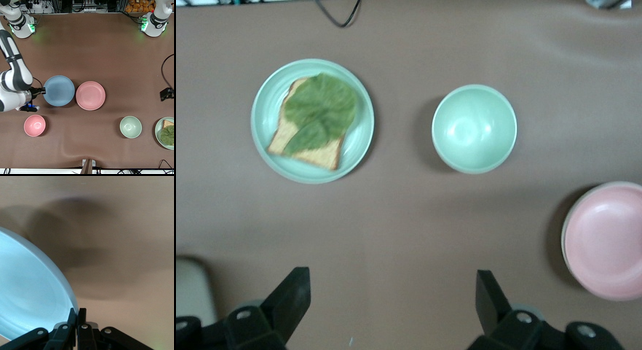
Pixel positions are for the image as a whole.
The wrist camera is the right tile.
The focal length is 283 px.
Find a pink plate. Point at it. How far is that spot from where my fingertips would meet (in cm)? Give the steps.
Where the fingertips would meet: pixel (393, 284), depth ≈ 16.4 cm
Pink plate: pixel (605, 241), depth ≈ 49.5 cm
Forward = object depth - fingertip depth = 49.5 - 16.4 = 33.1 cm
Right of the fingertips ≈ 35.5 cm
Down from the fingertips ≈ 5.0 cm
Distance = √(forward² + right² + down²) = √(33.1² + 35.5² + 5.0²) = 48.8 cm
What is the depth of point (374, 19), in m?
0.472
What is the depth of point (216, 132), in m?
0.477
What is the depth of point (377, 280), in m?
0.507
